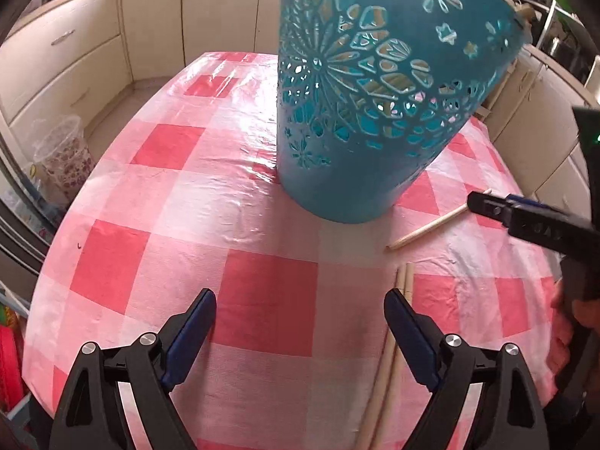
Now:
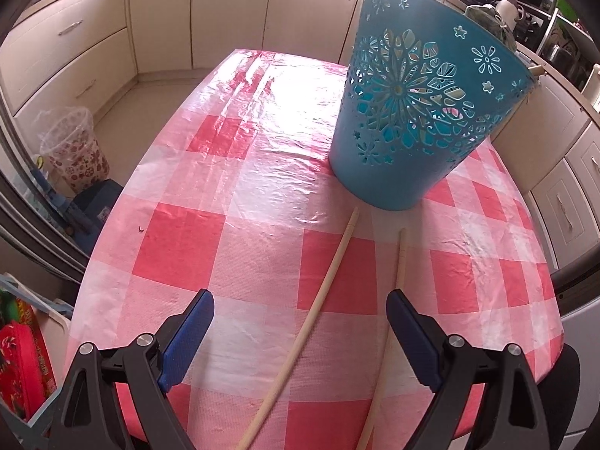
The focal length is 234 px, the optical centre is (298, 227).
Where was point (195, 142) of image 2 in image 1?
[139, 154]
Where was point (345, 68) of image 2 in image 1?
hidden
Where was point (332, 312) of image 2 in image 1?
[252, 350]
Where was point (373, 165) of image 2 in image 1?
[311, 168]
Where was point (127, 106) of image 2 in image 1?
[121, 113]
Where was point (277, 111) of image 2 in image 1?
[229, 114]
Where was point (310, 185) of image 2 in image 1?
[247, 196]
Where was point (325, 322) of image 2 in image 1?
[242, 361]
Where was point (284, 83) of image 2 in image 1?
[247, 83]
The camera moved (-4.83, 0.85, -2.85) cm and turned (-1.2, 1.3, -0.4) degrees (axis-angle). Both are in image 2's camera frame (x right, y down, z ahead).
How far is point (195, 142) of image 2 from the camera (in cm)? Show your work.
In image 1: (139, 154)
Lens distortion: too large to triangulate
Depth by eye ≈ 18.5 cm
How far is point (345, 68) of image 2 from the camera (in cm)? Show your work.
In image 1: hidden, so can't triangulate
Depth by eye ≈ 33.0 cm
